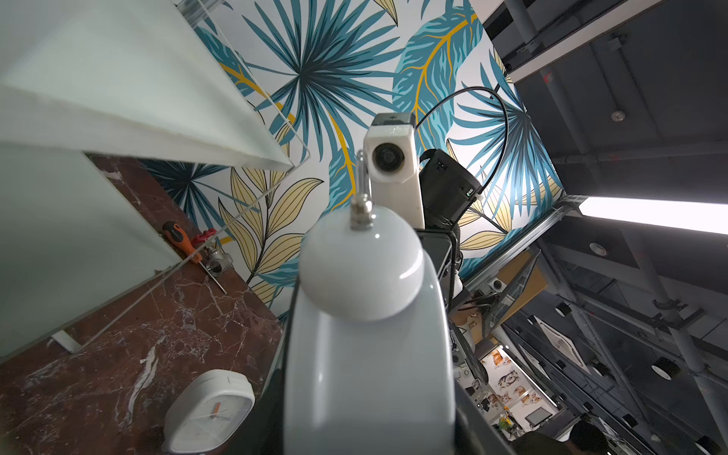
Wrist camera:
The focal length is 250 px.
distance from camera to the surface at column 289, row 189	0.73 m
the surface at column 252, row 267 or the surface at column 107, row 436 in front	the surface at column 107, row 436
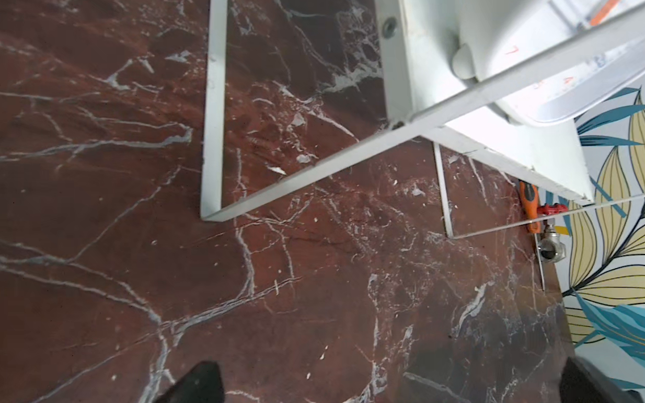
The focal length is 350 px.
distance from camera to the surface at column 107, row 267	0.20 m
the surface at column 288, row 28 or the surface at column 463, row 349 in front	the surface at column 288, row 28
